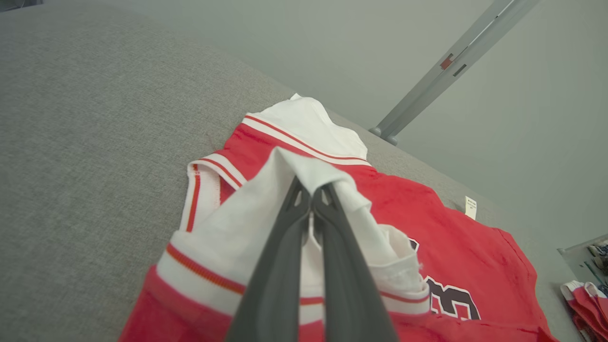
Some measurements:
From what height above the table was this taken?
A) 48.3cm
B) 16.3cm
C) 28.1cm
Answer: B
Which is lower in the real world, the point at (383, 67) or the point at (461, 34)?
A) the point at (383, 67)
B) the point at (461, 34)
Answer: A
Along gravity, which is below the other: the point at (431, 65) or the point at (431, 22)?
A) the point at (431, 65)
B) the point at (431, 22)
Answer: A
